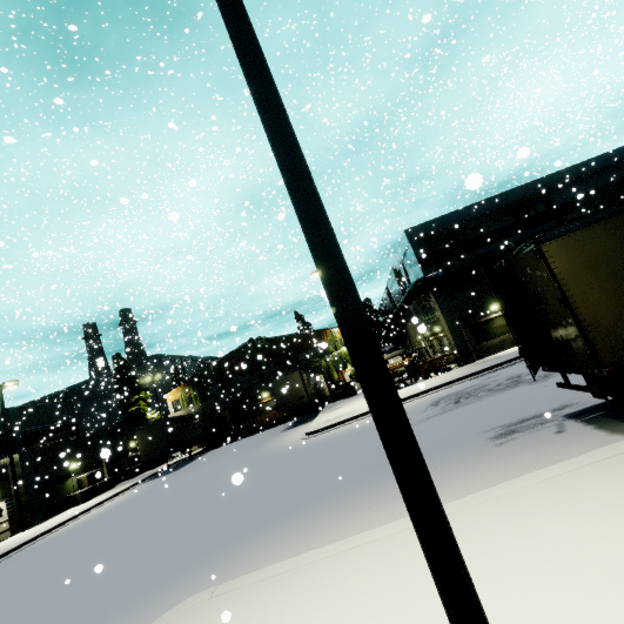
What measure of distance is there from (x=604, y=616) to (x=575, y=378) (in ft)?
36.3

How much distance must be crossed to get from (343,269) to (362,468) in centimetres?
1047

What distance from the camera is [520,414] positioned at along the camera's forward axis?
1075 centimetres

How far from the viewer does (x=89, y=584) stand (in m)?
10.2

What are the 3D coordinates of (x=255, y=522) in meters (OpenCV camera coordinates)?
(-1.46, 5.43, 10.13)

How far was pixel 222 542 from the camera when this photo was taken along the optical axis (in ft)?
31.4

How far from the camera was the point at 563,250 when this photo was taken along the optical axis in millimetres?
7130

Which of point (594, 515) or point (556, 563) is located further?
point (594, 515)

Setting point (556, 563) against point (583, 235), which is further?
point (583, 235)

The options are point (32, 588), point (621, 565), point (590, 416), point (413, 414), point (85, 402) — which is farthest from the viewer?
point (85, 402)

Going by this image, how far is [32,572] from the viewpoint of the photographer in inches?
557

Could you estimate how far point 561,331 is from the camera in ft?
25.2

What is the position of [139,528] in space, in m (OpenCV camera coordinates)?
(-6.51, 8.12, 14.83)

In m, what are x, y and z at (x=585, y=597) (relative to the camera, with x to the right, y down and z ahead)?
(2.44, 2.53, 3.45)

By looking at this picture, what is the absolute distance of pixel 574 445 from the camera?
731 centimetres

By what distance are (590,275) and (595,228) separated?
0.94m

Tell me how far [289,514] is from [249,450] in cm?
1732

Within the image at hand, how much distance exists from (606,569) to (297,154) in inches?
184

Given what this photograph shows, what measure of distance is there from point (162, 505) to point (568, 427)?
1669 cm

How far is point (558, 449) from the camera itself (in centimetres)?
743

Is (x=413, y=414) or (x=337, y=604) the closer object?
(x=337, y=604)

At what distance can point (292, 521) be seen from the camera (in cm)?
917

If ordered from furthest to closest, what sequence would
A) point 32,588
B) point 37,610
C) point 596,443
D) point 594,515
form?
point 32,588, point 37,610, point 596,443, point 594,515
